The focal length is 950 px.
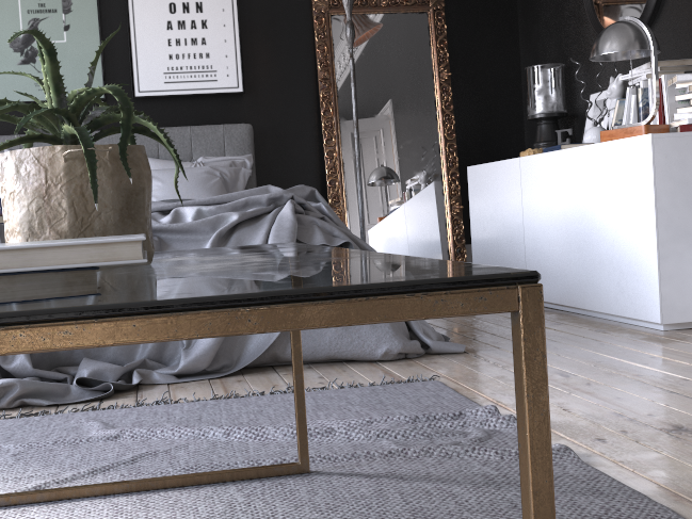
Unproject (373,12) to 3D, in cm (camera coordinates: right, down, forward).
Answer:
(20, -180, 687)

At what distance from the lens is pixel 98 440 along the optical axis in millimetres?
2730

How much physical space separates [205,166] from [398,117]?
5.10 ft

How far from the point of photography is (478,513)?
1926 millimetres

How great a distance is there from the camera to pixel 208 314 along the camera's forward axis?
0.80 m

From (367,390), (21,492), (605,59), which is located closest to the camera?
(21,492)

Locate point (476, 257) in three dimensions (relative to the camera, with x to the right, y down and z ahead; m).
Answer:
(0.89, -0.01, 6.51)

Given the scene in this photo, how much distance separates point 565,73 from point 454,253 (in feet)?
4.80

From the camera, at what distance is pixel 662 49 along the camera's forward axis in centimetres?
528

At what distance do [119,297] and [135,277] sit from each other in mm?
319

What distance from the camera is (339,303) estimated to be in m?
0.82

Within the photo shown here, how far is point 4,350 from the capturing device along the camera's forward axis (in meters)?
0.77

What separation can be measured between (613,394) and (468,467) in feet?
3.09

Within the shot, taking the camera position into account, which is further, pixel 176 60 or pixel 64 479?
pixel 176 60

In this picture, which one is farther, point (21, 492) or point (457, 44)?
point (457, 44)

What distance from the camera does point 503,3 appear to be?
281 inches

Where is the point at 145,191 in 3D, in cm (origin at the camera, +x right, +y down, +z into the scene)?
(-32, -11, 148)

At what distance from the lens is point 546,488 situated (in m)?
0.87

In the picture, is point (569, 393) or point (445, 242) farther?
point (445, 242)

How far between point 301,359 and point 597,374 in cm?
150

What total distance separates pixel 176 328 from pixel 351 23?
5.63 meters

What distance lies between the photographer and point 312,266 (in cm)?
115

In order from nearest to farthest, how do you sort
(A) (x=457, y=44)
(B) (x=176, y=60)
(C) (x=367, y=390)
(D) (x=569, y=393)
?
(D) (x=569, y=393) < (C) (x=367, y=390) < (B) (x=176, y=60) < (A) (x=457, y=44)
